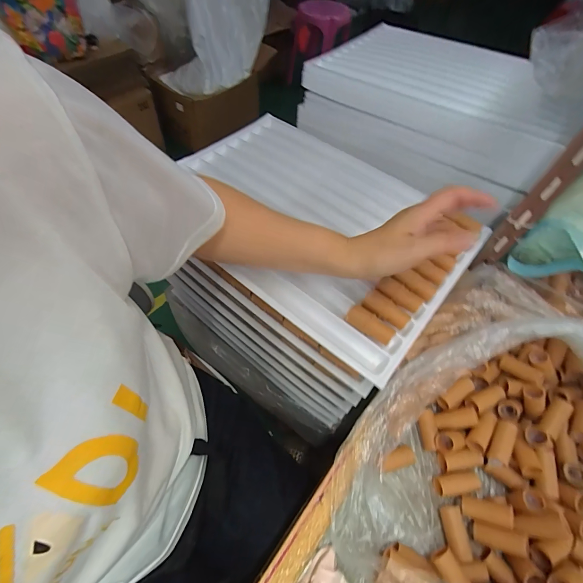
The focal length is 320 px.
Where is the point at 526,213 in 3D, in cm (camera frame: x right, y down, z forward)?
(30.8, -10.2, 42.2)

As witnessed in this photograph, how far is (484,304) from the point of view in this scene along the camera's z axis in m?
0.410

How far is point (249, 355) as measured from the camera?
2.046 ft

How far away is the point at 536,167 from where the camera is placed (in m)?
0.456

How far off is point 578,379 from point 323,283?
338 millimetres

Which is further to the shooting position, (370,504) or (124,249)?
(370,504)

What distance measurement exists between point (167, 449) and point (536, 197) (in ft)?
1.689

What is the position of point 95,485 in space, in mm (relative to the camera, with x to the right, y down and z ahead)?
(-118, 117, 193)

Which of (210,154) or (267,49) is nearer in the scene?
(210,154)

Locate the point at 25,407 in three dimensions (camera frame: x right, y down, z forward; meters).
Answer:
(-0.128, 0.056, 0.155)

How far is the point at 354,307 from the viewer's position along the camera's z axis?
0.372m

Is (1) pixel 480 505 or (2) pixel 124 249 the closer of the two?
(2) pixel 124 249

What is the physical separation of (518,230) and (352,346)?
0.293 m

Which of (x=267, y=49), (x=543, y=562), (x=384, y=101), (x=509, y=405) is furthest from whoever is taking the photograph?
(x=267, y=49)

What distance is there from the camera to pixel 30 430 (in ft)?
0.524

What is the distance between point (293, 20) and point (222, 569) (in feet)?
8.951

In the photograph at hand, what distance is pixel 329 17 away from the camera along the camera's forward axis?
1.930 metres

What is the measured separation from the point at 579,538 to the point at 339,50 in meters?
0.782

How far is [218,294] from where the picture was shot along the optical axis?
511 millimetres

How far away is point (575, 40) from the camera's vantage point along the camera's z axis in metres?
0.318

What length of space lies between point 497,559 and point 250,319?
0.389 meters

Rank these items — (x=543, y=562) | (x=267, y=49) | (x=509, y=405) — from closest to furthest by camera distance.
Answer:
(x=543, y=562)
(x=509, y=405)
(x=267, y=49)

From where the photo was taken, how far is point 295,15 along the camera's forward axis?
2.026 m
